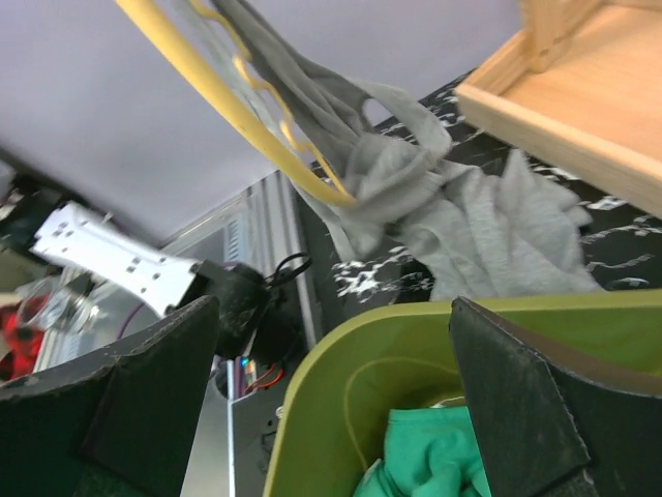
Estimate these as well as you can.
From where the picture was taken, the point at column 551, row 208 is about 37.9 centimetres away.
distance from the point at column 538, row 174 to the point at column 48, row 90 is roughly 60.6 centimetres
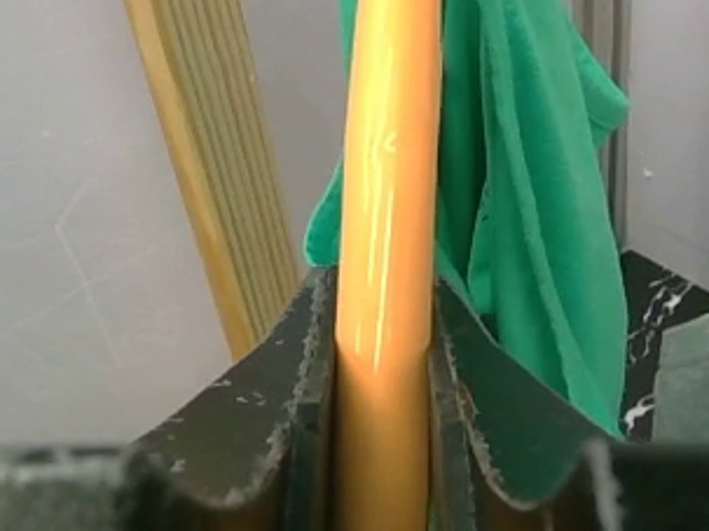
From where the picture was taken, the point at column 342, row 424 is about 10.7 centimetres away.
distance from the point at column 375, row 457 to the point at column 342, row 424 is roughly 0.5 centimetres
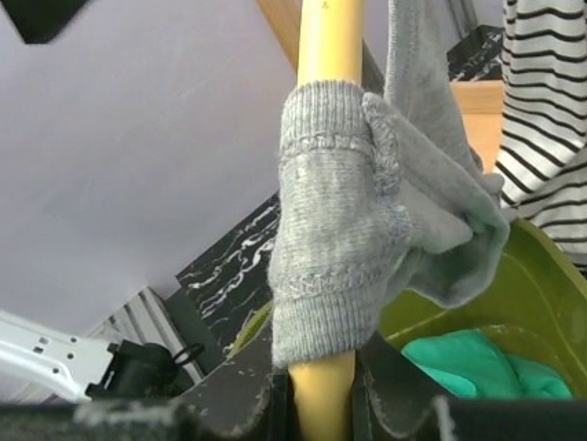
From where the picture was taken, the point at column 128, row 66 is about 75.4 centimetres away.
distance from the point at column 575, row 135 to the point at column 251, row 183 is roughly 54.1 centimetres
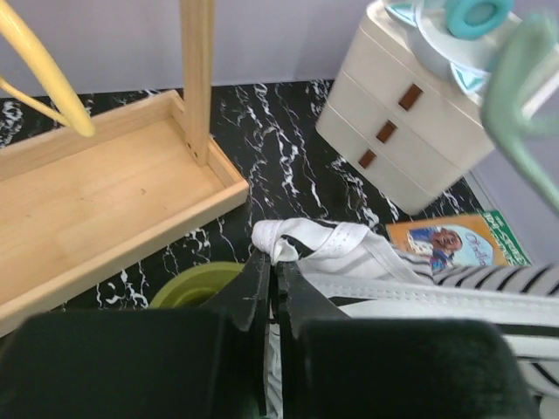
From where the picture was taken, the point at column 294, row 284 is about 10.2 centimetres away.
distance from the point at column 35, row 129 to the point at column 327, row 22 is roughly 56.5 centimetres
